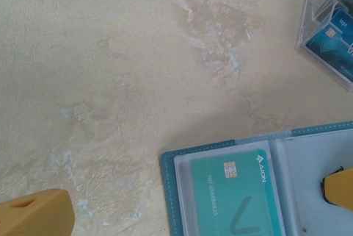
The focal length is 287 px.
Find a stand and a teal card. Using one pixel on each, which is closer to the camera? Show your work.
Stand: at (329, 63), depth ≈ 35.5 cm
Teal card: at (230, 214), depth ≈ 19.8 cm
Comparison: 19.8 < 35.5
Closer: teal card
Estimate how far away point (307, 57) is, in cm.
35.0
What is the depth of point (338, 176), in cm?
18.4
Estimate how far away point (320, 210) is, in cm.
20.5
